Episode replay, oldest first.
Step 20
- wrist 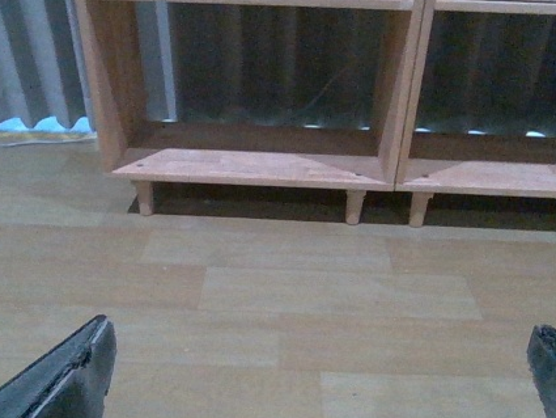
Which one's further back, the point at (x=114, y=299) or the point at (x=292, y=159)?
The point at (x=292, y=159)
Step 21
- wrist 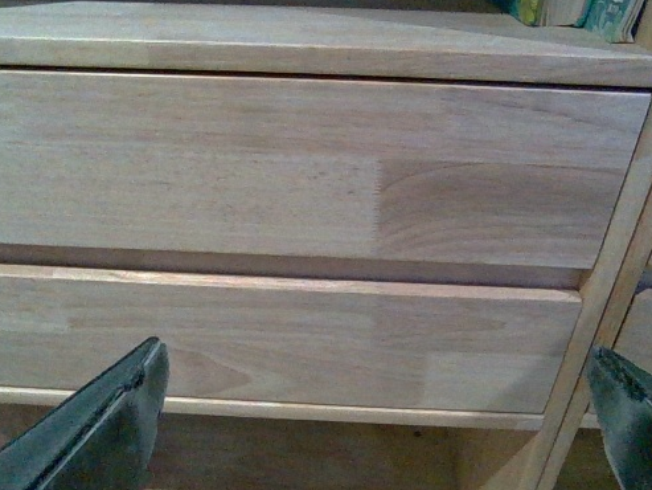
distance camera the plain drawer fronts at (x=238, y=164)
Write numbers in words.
Thirty-six centimetres
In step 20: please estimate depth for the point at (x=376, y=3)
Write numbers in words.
Ninety centimetres
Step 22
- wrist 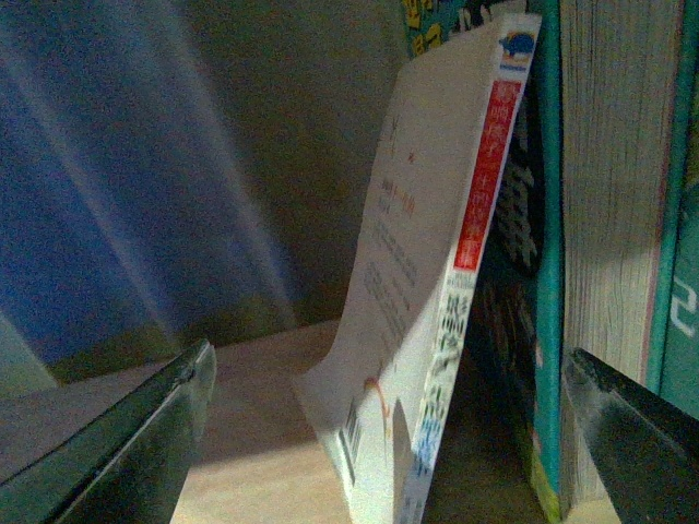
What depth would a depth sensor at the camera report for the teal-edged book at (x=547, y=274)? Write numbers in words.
Thirteen centimetres
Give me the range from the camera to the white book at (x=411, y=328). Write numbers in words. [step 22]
Fifteen centimetres
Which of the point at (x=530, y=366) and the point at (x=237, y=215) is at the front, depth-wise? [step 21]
The point at (x=237, y=215)
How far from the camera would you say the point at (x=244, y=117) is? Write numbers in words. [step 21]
Thirty-four centimetres
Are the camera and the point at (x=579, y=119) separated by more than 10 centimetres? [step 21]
Yes
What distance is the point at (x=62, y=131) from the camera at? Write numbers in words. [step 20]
One hundred fifty-three centimetres
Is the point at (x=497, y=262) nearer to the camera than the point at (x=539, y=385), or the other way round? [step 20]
The point at (x=539, y=385)
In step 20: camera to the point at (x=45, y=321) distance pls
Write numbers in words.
Eighty-four centimetres
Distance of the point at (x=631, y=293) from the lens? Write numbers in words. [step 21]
Forty centimetres
